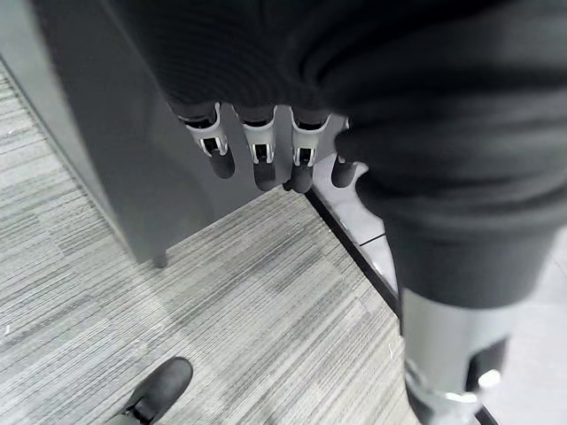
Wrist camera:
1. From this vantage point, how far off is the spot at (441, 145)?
roughly 5.2cm
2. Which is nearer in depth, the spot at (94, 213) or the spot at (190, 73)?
the spot at (190, 73)
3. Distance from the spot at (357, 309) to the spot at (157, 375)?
roughly 50.6cm
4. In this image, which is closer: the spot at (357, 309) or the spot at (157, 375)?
the spot at (157, 375)
